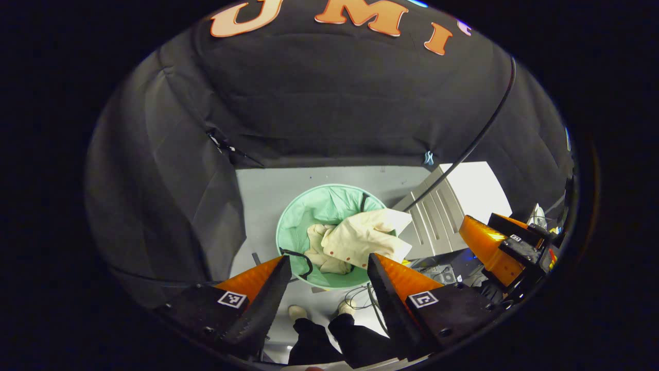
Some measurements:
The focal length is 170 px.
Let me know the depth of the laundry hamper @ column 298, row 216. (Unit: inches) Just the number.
21.6

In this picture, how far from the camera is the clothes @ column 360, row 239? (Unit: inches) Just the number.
19.4

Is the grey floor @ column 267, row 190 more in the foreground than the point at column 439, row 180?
nope

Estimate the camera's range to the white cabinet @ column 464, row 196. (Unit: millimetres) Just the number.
476

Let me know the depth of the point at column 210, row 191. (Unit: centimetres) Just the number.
66.0

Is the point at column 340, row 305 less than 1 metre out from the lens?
yep

